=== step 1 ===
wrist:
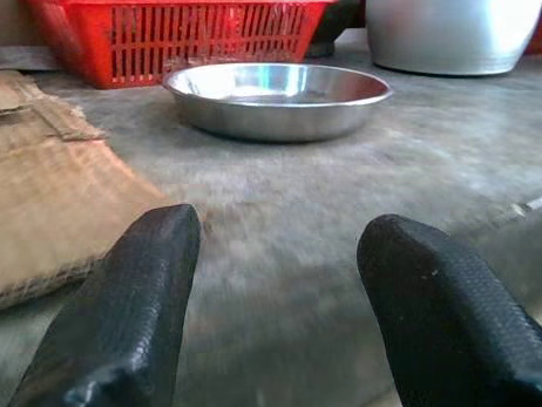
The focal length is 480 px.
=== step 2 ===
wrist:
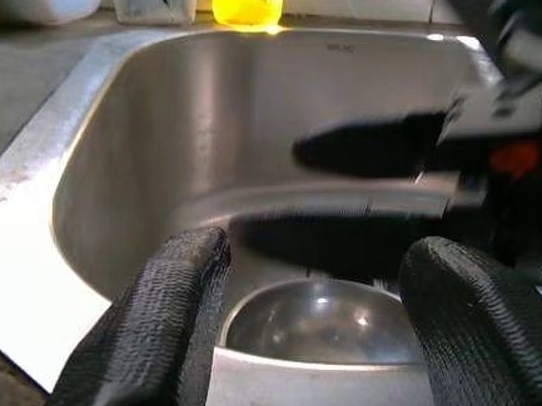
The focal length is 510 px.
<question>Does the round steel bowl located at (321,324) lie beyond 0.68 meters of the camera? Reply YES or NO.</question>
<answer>NO</answer>
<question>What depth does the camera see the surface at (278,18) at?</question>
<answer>The depth is 0.516 meters.</answer>
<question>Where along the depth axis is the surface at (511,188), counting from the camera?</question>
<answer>Approximately 0.145 meters.</answer>
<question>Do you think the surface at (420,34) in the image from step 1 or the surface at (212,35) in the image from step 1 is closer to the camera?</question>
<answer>The surface at (212,35) in the image from step 1, it seems.</answer>
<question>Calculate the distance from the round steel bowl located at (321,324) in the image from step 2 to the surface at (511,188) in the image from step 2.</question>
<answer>Approximately 0.238 meters.</answer>
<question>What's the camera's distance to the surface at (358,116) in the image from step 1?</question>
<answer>Maybe 0.305 meters.</answer>
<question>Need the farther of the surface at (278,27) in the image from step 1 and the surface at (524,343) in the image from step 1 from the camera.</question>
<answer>The surface at (278,27) in the image from step 1 is the farther one.</answer>
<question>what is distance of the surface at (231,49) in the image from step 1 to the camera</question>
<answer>Its depth is about 0.497 meters.</answer>
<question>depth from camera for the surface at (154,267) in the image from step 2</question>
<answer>About 0.081 meters.</answer>
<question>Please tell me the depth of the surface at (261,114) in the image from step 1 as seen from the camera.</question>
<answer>It's roughly 0.281 meters from the lens.</answer>
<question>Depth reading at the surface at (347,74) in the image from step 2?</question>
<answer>It's roughly 0.535 meters from the lens.</answer>
